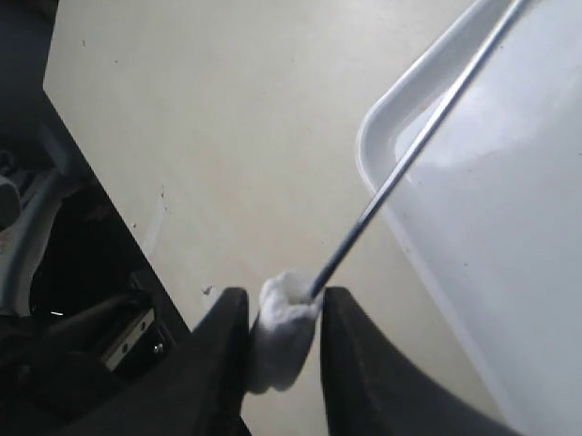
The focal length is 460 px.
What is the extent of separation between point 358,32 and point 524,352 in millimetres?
189

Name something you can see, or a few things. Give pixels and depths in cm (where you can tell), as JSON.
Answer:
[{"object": "tray", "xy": [515, 228], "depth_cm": 20.7}, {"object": "thin metal skewer", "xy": [412, 157]}]

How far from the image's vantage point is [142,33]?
0.470 m

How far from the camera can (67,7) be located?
0.635 meters

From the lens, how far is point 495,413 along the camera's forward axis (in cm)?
21.8

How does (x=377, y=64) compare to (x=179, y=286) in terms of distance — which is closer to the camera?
(x=377, y=64)

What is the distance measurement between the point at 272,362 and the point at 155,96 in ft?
1.301

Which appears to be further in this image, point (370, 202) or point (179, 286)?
point (179, 286)

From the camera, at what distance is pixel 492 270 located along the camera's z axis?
21.6cm

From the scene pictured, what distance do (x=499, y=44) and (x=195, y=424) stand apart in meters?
0.209

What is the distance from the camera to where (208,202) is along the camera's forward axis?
15.30 inches

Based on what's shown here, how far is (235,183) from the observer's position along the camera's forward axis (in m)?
0.361

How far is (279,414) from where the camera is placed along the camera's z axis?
0.330m

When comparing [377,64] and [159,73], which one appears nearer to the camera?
[377,64]

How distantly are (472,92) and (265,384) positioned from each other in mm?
171

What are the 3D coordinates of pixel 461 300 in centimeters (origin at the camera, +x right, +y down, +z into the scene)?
(8.1, 3.9, 22.4)

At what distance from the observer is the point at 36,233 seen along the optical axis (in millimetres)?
1056

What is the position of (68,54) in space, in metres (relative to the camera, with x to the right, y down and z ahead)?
(-0.307, -0.226, 0.633)
